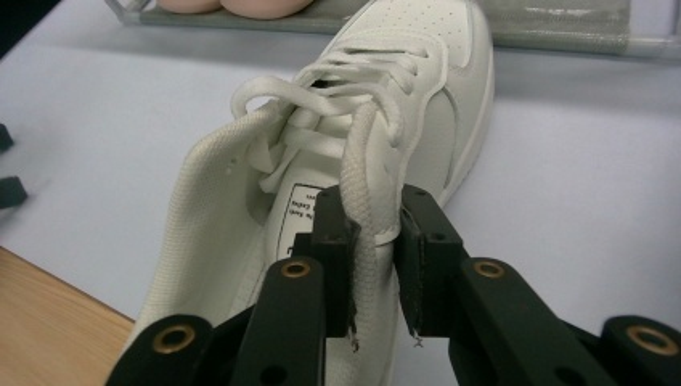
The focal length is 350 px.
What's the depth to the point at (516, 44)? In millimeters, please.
226 millimeters.

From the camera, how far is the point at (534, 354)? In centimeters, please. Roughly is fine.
5 centimeters.

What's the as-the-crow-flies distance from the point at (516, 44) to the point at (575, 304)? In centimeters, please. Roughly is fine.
16 centimeters.

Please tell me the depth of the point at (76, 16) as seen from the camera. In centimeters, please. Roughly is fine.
43 centimeters.

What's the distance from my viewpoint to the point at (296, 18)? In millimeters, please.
294 millimeters.

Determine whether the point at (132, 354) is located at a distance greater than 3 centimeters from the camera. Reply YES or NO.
YES.

